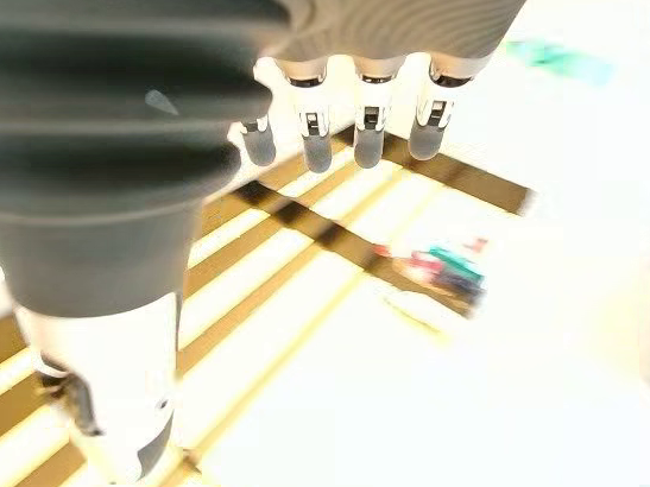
Operator: More than 150 mm between the camera and the surface at (183,258)?
Robot: no
Operator: the depth at the surface at (63,333)?
Robot: 89 mm
Operator: From this vantage point, how far off is the surface at (448,2)?
Robot: 74 mm
Operator: Where along the depth axis is the surface at (70,385), counting from the camera?
Robot: 112 mm
Operator: In this picture, how far from the camera is the surface at (442,56)?
Robot: 89 mm
Operator: Is it the surface at (239,166) or the surface at (113,448) that's farther from the camera?
Robot: the surface at (113,448)
